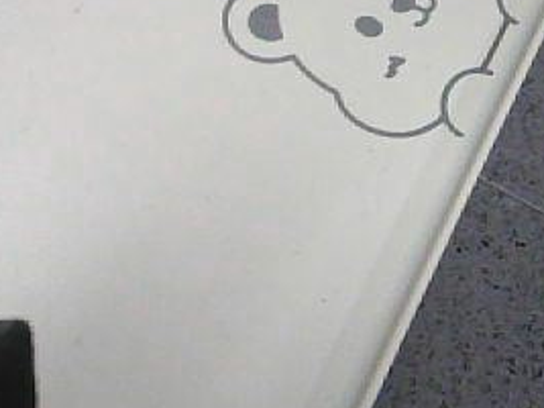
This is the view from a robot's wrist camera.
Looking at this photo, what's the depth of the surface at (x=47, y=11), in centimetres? 36.8
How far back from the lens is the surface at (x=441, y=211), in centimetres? 34.2
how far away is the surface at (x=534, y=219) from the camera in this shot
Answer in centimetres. 34.7
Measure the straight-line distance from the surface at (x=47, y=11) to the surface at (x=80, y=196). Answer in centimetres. 7.7
